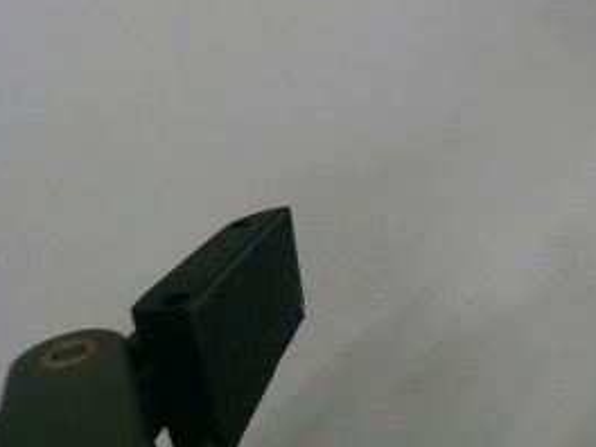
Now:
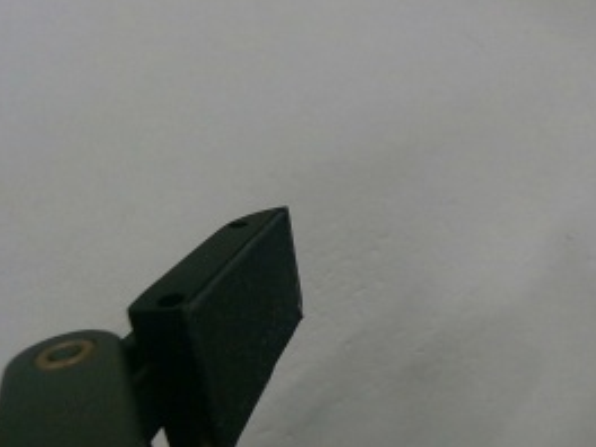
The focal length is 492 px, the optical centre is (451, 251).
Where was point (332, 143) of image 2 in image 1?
[329, 154]
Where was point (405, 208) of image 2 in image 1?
[401, 219]
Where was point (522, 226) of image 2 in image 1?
[519, 235]
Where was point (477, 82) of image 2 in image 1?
[472, 91]
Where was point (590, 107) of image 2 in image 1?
[585, 114]
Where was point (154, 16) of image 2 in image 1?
[150, 31]
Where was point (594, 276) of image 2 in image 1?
[592, 284]
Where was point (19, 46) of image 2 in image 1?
[16, 63]
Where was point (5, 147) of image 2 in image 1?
[3, 164]
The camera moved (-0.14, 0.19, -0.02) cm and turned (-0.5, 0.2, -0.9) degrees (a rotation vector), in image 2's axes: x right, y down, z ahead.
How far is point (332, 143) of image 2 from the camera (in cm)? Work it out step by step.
Match in image 1: (329, 154)
Lens distortion: small
Corrected for the turn = (329, 154) rotated by (0.5, -0.2, 0.9) degrees = (329, 148)
Shift in y = 148 - 143 = 5 px, too small to triangulate
Estimated depth ~ 16.1 cm
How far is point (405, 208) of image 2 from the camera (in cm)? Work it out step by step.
Match in image 1: (401, 219)
Lens distortion: small
Corrected for the turn = (401, 219) rotated by (0.5, -0.2, 0.9) degrees = (400, 214)
Shift in y = 214 - 208 = 6 px, too small to triangulate
Estimated depth ~ 15.0 cm
